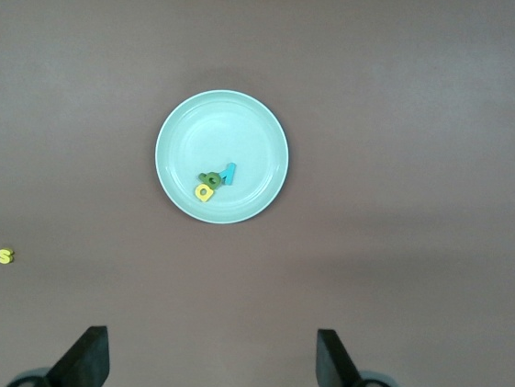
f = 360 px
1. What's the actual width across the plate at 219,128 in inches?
I'd put it at 7.8 in.
